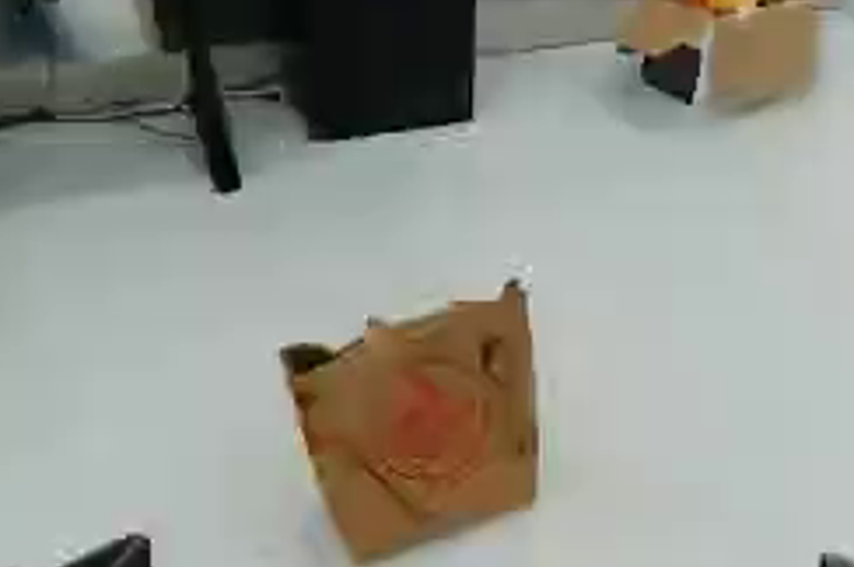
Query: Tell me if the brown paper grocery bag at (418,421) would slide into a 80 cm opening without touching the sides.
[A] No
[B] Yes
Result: B
